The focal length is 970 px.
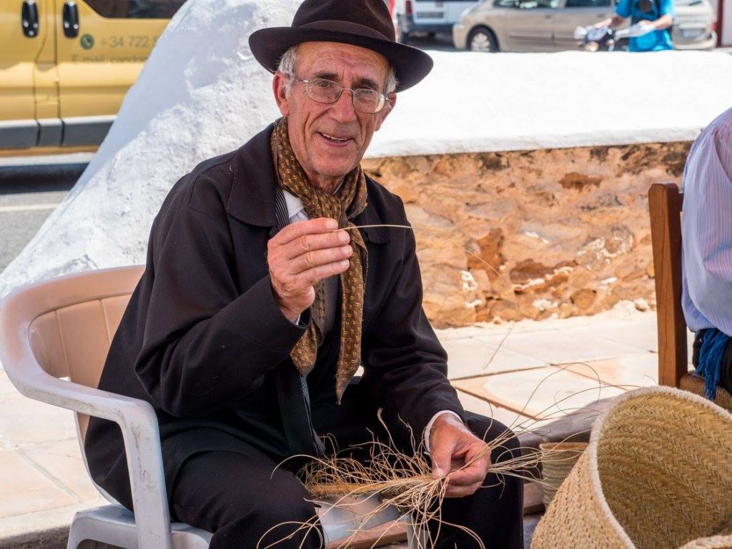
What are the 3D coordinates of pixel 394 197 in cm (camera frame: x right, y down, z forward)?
(7, -18, 225)

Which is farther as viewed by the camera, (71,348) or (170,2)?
(170,2)

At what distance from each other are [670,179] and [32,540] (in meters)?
3.30

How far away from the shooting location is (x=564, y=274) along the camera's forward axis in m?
4.54

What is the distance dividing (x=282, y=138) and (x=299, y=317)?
19.0 inches

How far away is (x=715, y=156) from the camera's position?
7.95 ft

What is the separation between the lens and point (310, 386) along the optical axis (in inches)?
83.4

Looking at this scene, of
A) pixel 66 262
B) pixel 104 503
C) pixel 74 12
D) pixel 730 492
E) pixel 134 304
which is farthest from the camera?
pixel 74 12

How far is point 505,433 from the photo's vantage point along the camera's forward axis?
199cm

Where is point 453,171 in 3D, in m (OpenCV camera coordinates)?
(0.37, -0.44, 4.13)

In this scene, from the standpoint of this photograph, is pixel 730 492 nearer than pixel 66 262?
Yes

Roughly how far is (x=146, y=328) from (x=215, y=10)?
111 inches

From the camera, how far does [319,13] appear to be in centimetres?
201

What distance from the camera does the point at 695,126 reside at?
14.8ft

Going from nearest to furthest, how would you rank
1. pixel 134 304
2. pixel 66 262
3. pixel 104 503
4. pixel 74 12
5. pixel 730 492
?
pixel 730 492, pixel 134 304, pixel 104 503, pixel 66 262, pixel 74 12

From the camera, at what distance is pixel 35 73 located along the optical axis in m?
7.70

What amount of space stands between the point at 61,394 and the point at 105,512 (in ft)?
0.97

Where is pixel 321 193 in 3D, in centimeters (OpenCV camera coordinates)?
(-9, -17, 204)

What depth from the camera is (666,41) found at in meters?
6.47

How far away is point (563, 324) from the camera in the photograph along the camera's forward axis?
180 inches

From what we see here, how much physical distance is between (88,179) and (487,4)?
43.1 feet

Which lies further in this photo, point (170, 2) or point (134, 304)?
point (170, 2)

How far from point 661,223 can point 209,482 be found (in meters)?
1.42
